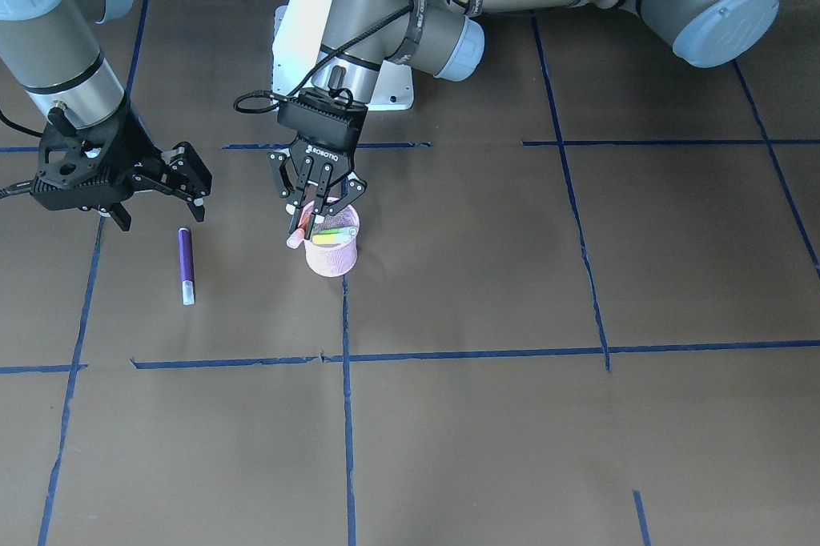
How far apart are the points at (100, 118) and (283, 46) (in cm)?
61.6
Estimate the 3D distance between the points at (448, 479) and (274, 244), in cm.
45.7
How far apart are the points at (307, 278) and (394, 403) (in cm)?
24.4
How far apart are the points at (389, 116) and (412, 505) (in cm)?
67.5
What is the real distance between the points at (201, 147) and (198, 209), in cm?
38.6
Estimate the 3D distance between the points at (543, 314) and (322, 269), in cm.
35.9
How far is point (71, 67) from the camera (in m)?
0.464
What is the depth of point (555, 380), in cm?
83.6
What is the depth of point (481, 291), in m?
0.891
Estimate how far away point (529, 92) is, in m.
1.067
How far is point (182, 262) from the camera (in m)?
0.879
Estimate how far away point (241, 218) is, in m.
0.927
